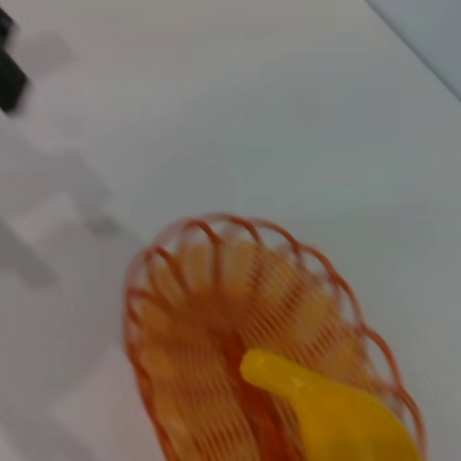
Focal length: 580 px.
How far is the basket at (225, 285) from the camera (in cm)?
33.9
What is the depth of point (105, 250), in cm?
35.6
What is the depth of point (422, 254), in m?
0.393
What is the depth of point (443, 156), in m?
0.463
